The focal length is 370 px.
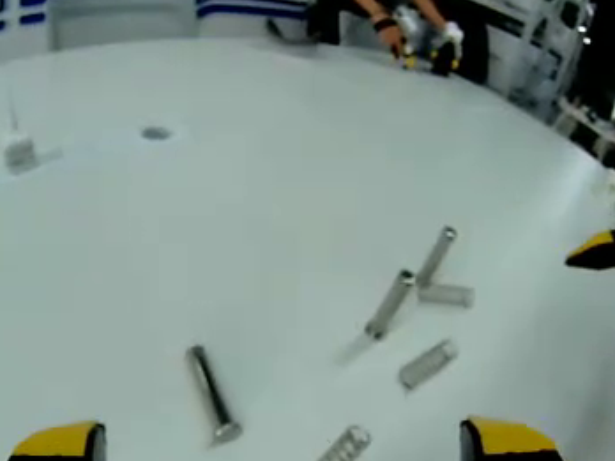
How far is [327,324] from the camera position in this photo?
25.6 centimetres

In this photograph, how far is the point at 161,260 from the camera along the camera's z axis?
0.865ft

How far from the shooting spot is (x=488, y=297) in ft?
1.06

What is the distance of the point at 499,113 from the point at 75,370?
4.283 feet

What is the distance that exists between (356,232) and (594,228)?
0.56 meters

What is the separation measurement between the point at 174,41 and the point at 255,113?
55.4 cm

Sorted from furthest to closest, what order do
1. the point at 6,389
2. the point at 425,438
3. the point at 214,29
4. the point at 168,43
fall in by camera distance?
1. the point at 214,29
2. the point at 168,43
3. the point at 425,438
4. the point at 6,389

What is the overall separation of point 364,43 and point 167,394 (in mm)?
1518

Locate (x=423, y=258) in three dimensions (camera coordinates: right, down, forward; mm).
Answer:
(110, 26, 345)

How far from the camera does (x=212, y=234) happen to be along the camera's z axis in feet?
0.99

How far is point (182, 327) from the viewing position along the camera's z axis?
223 mm

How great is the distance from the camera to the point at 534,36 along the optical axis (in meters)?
2.25

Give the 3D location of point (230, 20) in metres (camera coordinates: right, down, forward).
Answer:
(-0.458, -1.336, 2.071)

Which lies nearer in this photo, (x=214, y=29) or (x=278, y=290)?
(x=278, y=290)

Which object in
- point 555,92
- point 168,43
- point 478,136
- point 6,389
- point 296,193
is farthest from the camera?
point 555,92

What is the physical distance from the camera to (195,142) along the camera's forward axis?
1.382 ft

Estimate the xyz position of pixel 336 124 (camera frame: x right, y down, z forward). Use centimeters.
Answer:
(4.7, -16.5, 56.7)

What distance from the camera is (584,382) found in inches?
10.29

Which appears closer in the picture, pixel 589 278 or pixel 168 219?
pixel 168 219

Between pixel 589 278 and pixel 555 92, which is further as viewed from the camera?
pixel 555 92

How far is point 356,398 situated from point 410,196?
28.2 centimetres

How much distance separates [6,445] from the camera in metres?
0.12

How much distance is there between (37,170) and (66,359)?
0.777 feet
